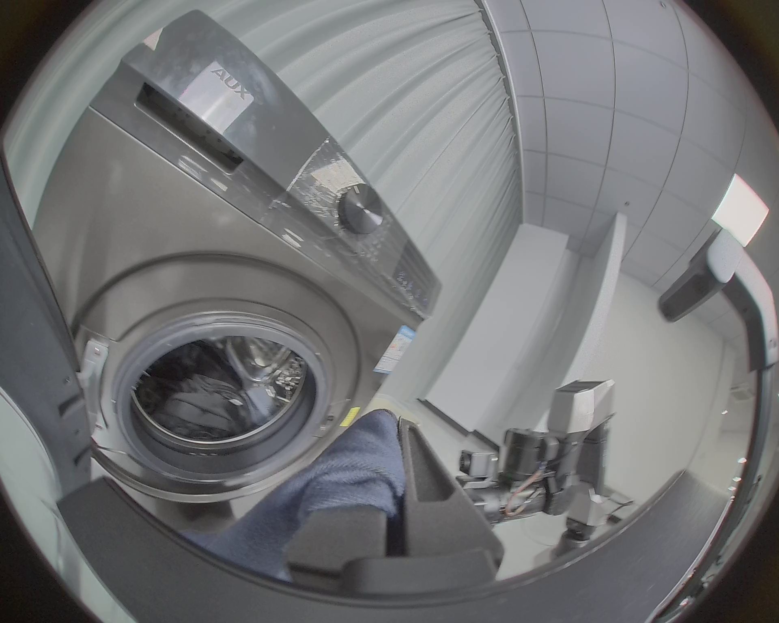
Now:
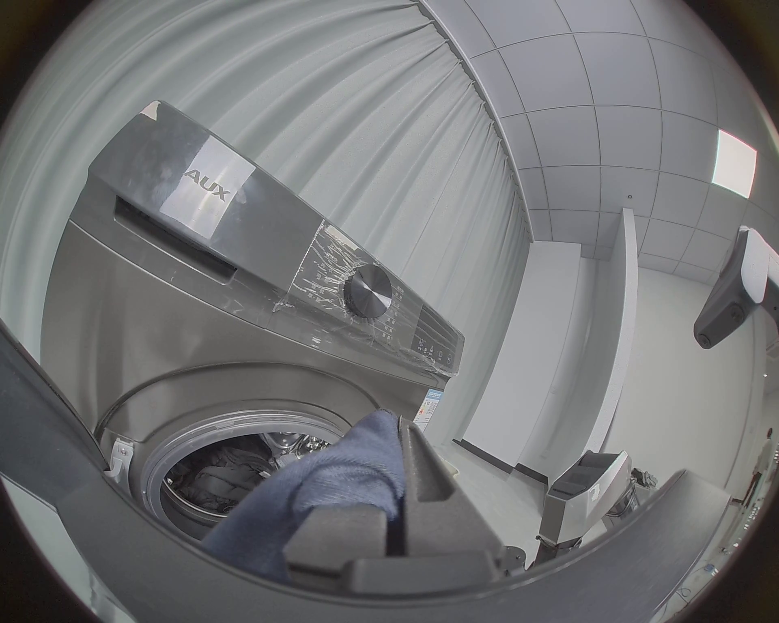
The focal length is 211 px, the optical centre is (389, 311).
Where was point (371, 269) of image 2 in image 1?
[367, 189]
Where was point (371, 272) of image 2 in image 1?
[366, 192]
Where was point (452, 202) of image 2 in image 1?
[450, 165]
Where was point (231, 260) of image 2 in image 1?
[240, 151]
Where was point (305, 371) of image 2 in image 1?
[289, 277]
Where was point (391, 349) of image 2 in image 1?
[373, 272]
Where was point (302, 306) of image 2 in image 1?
[297, 208]
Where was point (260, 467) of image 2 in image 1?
[231, 394]
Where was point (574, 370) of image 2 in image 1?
[539, 352]
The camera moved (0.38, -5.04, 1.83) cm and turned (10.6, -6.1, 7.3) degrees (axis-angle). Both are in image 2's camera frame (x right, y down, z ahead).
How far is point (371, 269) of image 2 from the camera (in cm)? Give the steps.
Match in image 1: (367, 189)
Lens distortion: too large to triangulate
Estimated depth: about 23.4 cm
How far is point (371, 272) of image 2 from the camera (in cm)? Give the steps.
Match in image 1: (366, 192)
Lens distortion: too large to triangulate
Estimated depth: about 23.5 cm
